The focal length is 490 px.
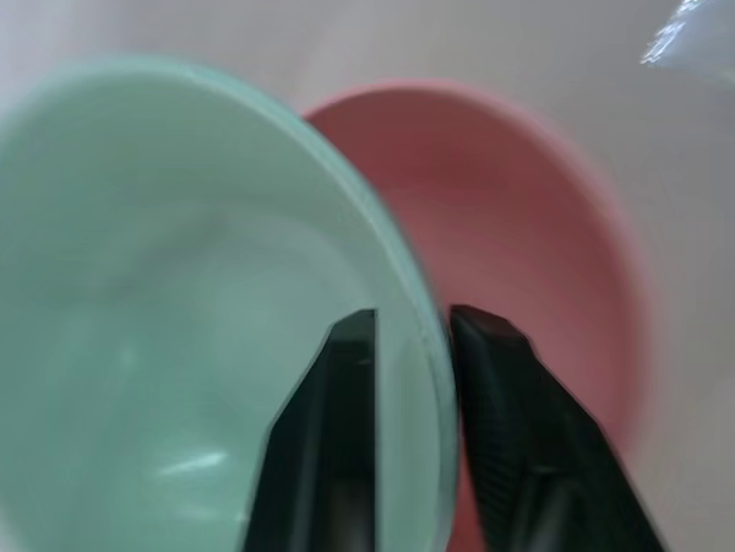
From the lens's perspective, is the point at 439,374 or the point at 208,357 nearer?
the point at 439,374

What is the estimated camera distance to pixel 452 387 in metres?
0.079

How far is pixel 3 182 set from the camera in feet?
0.373

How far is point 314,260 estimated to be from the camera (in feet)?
0.405

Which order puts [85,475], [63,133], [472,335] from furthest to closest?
[85,475] → [63,133] → [472,335]

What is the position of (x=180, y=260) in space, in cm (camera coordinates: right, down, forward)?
(-5.3, -0.4, 13.8)

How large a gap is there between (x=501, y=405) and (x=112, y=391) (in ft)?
0.408

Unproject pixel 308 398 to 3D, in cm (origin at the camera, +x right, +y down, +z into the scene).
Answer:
(-0.8, 1.7, 6.9)

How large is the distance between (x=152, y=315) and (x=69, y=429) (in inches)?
1.59

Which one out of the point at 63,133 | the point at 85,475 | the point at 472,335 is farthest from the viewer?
the point at 85,475

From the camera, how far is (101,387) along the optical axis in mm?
144

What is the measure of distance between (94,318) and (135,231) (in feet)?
0.104

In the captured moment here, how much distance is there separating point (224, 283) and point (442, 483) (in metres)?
0.085

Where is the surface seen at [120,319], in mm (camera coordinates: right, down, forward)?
(-74, 13, 145)

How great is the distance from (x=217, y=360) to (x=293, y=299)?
0.107ft

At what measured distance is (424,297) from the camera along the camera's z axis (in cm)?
8.4

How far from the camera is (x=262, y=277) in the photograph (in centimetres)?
13.3

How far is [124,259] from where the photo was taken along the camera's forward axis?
0.138 meters

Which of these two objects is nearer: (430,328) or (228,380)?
(430,328)

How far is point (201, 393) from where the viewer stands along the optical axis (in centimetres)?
14.4

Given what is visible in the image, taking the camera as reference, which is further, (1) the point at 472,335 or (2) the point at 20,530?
(2) the point at 20,530

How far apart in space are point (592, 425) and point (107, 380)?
13.5 cm

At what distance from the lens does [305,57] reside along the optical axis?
0.639 ft
